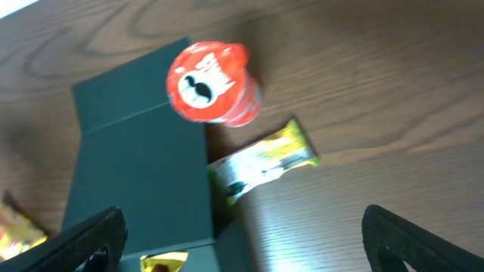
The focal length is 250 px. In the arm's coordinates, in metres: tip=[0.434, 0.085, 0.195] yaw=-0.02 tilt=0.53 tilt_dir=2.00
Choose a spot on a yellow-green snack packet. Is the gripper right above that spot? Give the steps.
Yellow-green snack packet: pixel (255, 165)
Going straight down, the gripper lands at: (280, 174)
Gap right in the image: about -0.028 m
Gap up in the image: about 0.008 m
Image right, in the arm's axes = (cos(yaw), sin(yaw)) = (cos(-0.02), sin(-0.02)) = (1.000, -0.020)
Image up, in the arm's axes = (-sin(yaw), cos(yaw)) = (0.020, 1.000)
Move = gap right * image right + gap up * image up = -0.028 * (1.000, -0.020) + 0.008 * (0.020, 1.000) = (-0.028, 0.009) m
New position = tip + move = (0.434, 0.085) + (-0.028, 0.009) = (0.406, 0.094) m
Length of the move = sqrt((-0.028)^2 + 0.009^2) = 0.029 m
Lined up (within 0.02 m)? 0.029 >= 0.02, so no
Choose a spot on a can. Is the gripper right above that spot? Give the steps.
Can: pixel (212, 88)
Going straight down, the gripper lands at: (280, 174)
Gap right in the image: about -0.053 m
Gap up in the image: about 0.081 m
Image right, in the arm's axes = (cos(yaw), sin(yaw)) = (cos(-0.02), sin(-0.02)) = (1.000, -0.020)
Image up, in the arm's axes = (-sin(yaw), cos(yaw)) = (0.020, 1.000)
Move = gap right * image right + gap up * image up = -0.053 * (1.000, -0.020) + 0.081 * (0.020, 1.000) = (-0.051, 0.082) m
New position = tip + move = (0.434, 0.085) + (-0.051, 0.082) = (0.383, 0.167) m
Length of the move = sqrt((-0.051)^2 + 0.082^2) = 0.097 m
Lined up (within 0.02 m)? 0.097 >= 0.02, so no
